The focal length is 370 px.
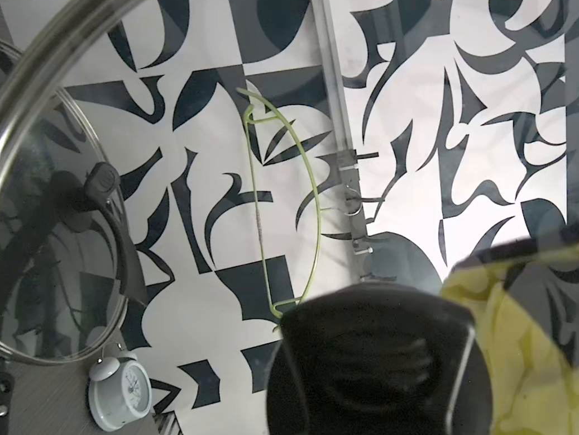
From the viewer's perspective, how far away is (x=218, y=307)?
760 millimetres

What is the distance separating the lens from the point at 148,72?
69.5 centimetres

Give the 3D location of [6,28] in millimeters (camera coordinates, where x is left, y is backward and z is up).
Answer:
(386, -651, 247)

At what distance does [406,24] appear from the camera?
0.688 meters

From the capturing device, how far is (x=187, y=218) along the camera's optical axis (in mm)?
734

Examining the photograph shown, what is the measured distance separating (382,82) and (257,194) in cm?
30.7

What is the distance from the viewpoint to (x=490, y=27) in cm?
68.7

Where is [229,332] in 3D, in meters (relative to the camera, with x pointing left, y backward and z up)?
(0.110, -0.770, -0.215)

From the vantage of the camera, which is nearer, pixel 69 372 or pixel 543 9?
pixel 69 372

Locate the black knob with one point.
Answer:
[370,345]

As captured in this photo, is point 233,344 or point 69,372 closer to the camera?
point 69,372

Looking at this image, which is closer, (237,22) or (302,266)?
(237,22)

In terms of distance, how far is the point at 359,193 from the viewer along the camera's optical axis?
724 millimetres

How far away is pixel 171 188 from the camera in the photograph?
72.5cm

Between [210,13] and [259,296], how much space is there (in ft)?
1.536

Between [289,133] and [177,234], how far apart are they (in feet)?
0.873

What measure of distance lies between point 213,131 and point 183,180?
97 millimetres

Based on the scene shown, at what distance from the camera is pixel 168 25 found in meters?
0.684
